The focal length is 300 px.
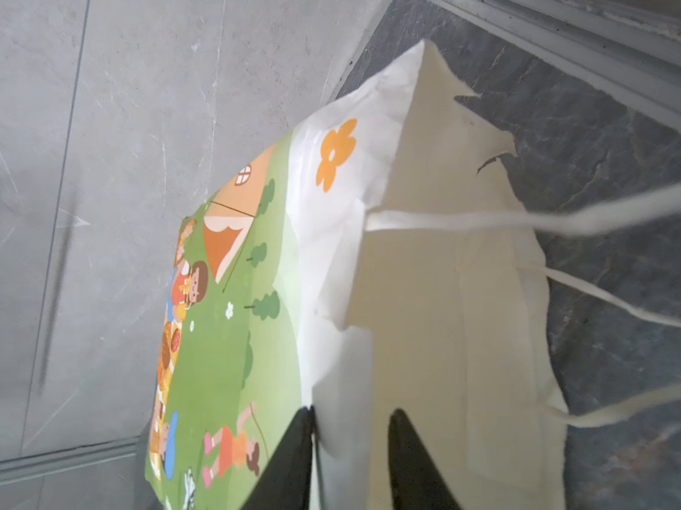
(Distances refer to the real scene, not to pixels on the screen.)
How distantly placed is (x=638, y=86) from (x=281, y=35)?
0.317 m

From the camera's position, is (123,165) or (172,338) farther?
(123,165)

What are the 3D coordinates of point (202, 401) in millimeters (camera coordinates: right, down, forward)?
(-82, 82, 181)

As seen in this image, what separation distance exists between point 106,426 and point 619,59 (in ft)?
3.640

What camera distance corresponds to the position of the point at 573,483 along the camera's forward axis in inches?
5.59

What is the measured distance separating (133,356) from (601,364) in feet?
2.447

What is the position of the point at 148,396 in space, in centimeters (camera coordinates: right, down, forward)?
(-47.4, 32.8, 75.2)

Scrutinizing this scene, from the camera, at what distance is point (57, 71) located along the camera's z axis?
0.936 ft

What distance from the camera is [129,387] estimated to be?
693mm

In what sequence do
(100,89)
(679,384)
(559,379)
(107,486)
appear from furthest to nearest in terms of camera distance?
(107,486) > (100,89) > (559,379) > (679,384)

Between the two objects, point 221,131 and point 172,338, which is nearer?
point 172,338

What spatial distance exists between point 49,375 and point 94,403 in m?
0.156

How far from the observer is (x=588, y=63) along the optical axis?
168 millimetres

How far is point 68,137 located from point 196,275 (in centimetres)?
25.3

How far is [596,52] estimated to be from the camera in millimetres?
167

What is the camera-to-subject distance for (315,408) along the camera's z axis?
0.086m

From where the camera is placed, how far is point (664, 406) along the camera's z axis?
123 mm

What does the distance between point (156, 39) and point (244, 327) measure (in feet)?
0.983

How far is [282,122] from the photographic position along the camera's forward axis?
0.391 metres

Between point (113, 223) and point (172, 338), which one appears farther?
point (113, 223)

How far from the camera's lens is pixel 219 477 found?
150 mm

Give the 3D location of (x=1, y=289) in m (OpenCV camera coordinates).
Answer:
(-0.465, 0.044, 0.421)

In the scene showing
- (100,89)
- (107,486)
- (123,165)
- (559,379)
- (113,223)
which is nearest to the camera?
(559,379)
